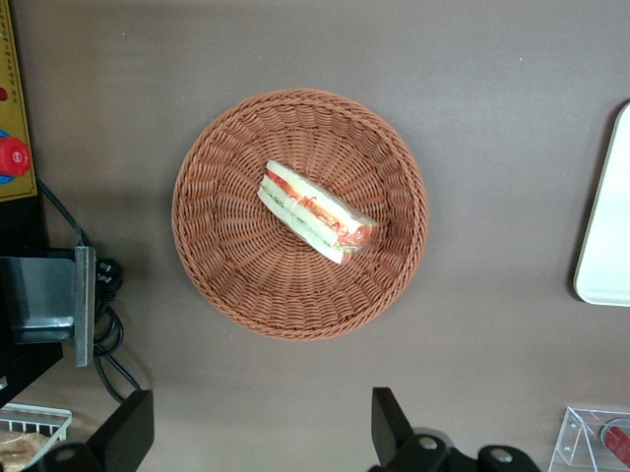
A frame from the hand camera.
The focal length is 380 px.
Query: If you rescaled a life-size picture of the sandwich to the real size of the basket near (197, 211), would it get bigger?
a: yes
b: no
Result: a
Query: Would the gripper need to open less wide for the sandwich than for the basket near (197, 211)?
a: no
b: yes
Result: b
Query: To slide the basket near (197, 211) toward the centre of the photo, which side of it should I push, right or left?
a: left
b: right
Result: a
